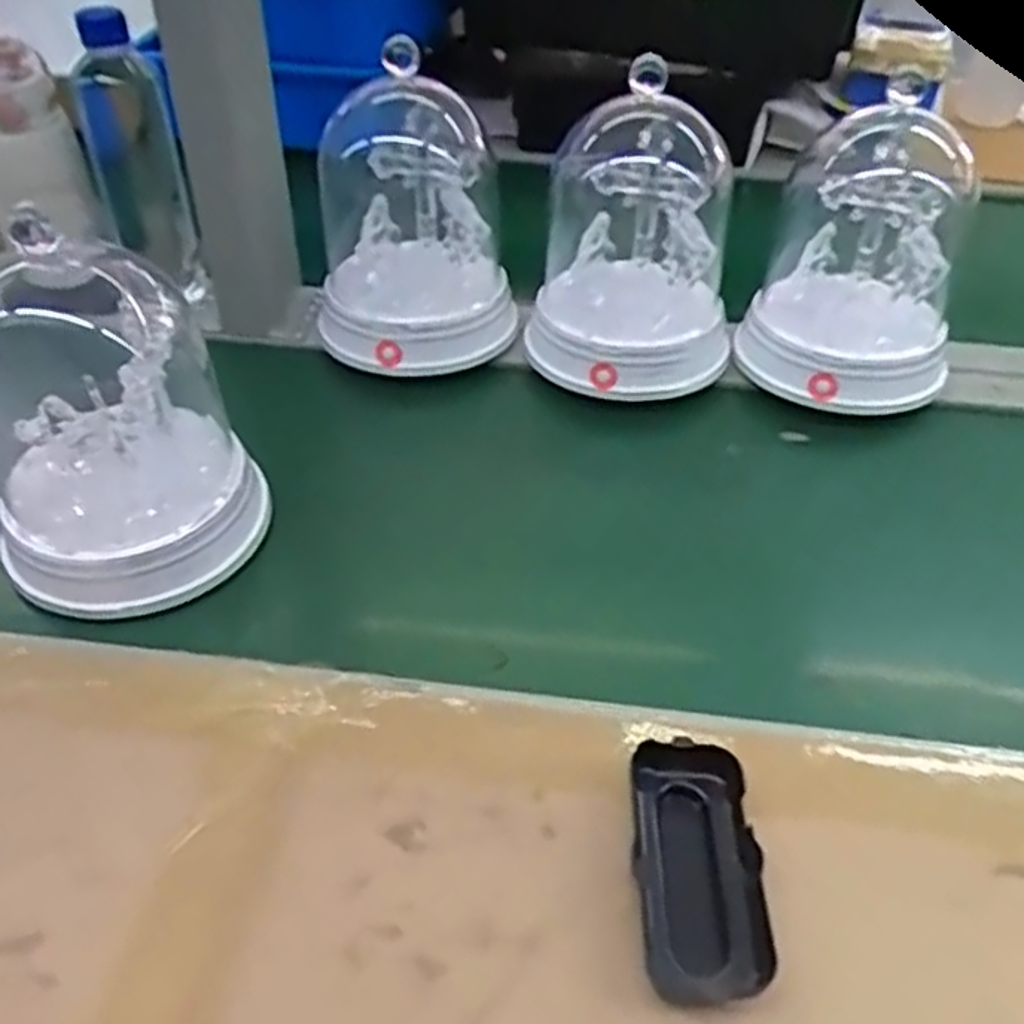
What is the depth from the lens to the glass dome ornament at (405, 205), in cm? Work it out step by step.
Opposite edges: (405, 34), (405, 378)
Physical size across the view ≈ 24.6 cm
Size in pixels = 378 - 34 = 344 px
Focal length ≈ 910 px
Depth = focal length * physical size / size in pixels = 910 * 24.6 / 344 = 65.1 cm
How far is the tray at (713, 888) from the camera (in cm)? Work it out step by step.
Opposite edges: (680, 738), (718, 1005)
Physical size across the view ≈ 11.6 cm
Size in pixels = sqrt((718 - 680)^2 + (1005 - 738)^2) = 270 px
Depth = focal length * physical size / size in pixels = 910 * 11.6 / 270 = 39.1 cm
